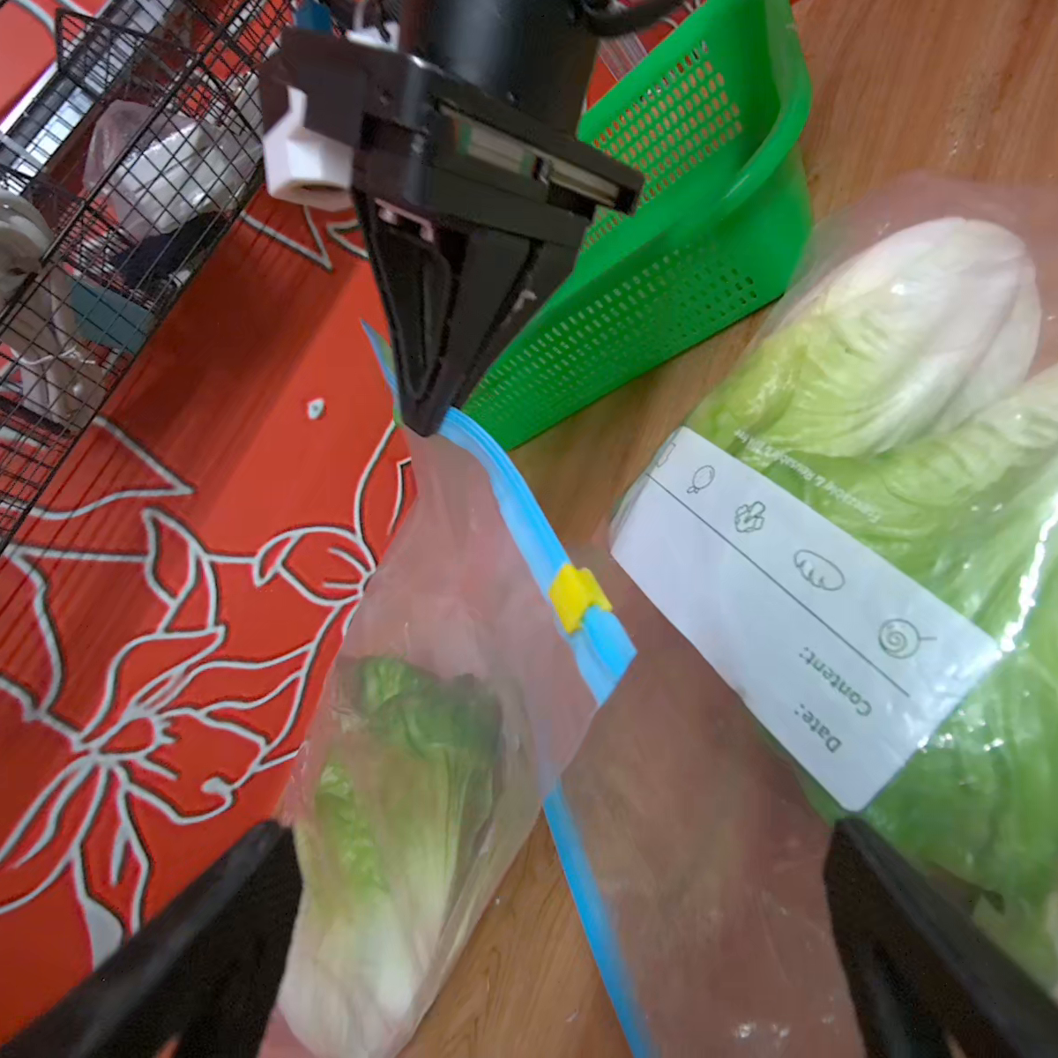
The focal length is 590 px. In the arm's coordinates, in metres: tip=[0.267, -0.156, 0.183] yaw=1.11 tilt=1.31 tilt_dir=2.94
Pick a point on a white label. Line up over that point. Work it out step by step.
White label: pixel (794, 607)
Where the gripper would land: (935, 961)
Offset right in the picture ≈ 0.023 m (as if seen from straight overhead; perspective puts the point's pixel left of the landing spot)
Offset up in the picture ≈ 0.066 m
Picture right, in the arm's axes = (cos(yaw), sin(yaw)) = (cos(1.11), sin(1.11)) = (0.445, 0.896)
Picture up, in the arm's axes = (-sin(yaw), cos(yaw)) = (-0.896, 0.445)
Move = offset right × picture right + offset up × picture up = 0.023 × (0.445, 0.896) + 0.066 × (-0.896, 0.445) = (-0.049, 0.050) m
Target = tip + move = (0.267, -0.156) + (-0.049, 0.050) = (0.218, -0.106) m
Length of the move = √((-0.049)² + 0.050²) = 0.070 m
Lined up to begin with (within 0.02 m)? 0.070 ≥ 0.02, so no
